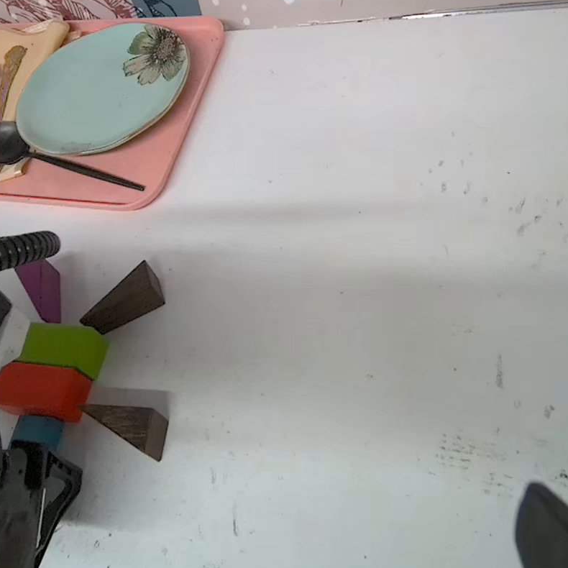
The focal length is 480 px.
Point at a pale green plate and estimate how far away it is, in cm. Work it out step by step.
Pixel: (103, 88)
Edge pixels: (21, 133), (185, 46)
Apparent size = √((185 - 21)² + (133 - 46)²) = 186 px
Real size ≈ 19.5 cm
Distance = focal length × real size / apparent size = 480 × 19.5 / 186 = 50.3 cm
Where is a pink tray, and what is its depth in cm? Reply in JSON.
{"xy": [142, 160], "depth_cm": 48.2}
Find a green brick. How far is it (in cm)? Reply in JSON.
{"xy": [74, 346], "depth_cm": 35.4}
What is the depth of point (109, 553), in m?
0.304
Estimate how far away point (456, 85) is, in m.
0.462
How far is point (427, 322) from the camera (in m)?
0.345
